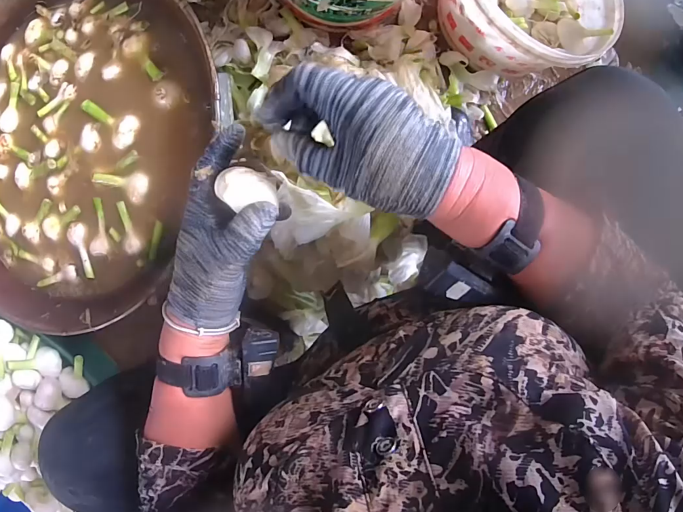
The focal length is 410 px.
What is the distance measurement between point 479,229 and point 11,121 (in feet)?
2.453

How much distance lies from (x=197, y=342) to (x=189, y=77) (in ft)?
1.395

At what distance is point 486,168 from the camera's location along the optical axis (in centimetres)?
25.5

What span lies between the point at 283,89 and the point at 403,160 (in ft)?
0.285

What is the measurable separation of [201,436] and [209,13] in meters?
0.664

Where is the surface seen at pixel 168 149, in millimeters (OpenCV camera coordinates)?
(-253, -160, 546)

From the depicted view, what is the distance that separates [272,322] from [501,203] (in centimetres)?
50.7

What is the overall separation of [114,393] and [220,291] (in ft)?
0.737

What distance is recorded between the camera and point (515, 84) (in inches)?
25.31

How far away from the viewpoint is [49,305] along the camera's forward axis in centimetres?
56.0

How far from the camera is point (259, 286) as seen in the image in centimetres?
63.2

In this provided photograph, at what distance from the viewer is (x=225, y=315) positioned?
29.9 cm

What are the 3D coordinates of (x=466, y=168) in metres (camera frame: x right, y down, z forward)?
(0.083, -0.056, 0.250)

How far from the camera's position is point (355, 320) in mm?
377

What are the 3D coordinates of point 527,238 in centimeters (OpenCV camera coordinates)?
(12.6, -1.1, 25.1)

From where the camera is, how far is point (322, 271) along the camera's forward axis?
0.551 m

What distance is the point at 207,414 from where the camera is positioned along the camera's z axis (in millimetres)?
306

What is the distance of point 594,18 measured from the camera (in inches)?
17.91
